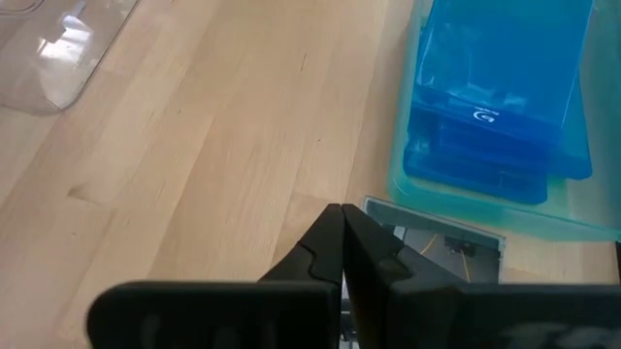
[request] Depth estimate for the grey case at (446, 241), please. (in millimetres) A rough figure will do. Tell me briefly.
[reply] Roughly 263 mm from the viewpoint.
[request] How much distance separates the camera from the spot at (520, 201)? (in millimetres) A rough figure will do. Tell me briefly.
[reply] Approximately 277 mm.
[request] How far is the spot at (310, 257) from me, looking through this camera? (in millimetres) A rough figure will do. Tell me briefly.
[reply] About 68 mm from the camera.
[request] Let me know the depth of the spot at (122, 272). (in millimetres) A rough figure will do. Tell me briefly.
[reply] Depth: 244 mm.
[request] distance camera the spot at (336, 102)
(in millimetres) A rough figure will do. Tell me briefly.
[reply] Roughly 310 mm from the viewpoint.
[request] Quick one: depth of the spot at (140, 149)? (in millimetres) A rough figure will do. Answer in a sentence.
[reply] I'd estimate 282 mm.
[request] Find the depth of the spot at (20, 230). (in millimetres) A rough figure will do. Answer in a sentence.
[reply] That's 252 mm.
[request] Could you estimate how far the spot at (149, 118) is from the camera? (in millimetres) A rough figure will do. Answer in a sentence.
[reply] That's 294 mm.
